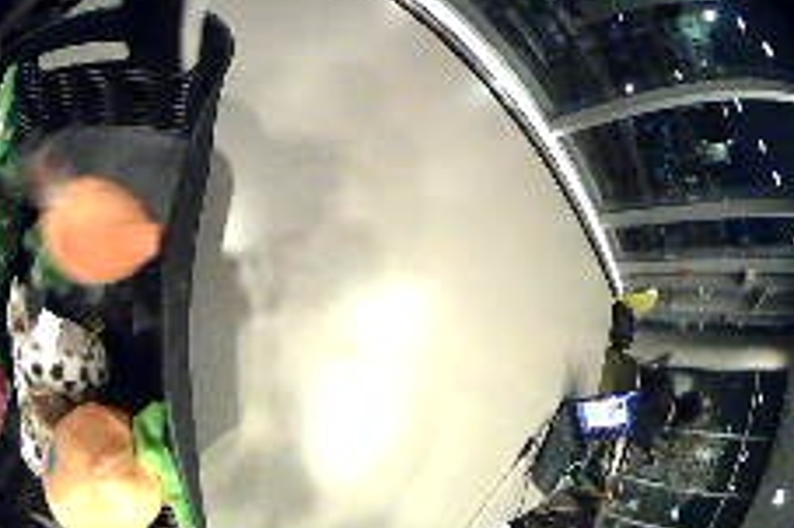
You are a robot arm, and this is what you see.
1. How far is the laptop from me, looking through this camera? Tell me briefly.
The laptop appears at a camera distance of 65.4 centimeters.
